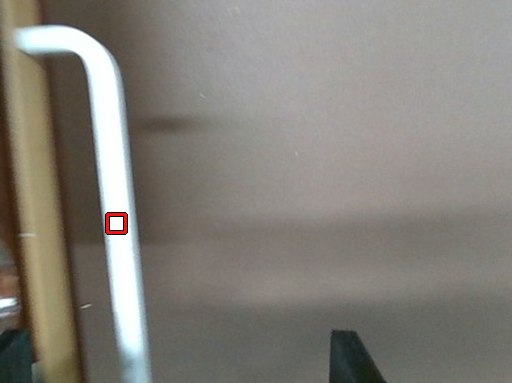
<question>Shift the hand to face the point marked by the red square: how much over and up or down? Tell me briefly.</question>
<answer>0.024 m left and 0.034 m up, roughly.</answer>
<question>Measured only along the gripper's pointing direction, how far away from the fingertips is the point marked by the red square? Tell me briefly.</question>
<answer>0.020 m from the fingertips.</answer>
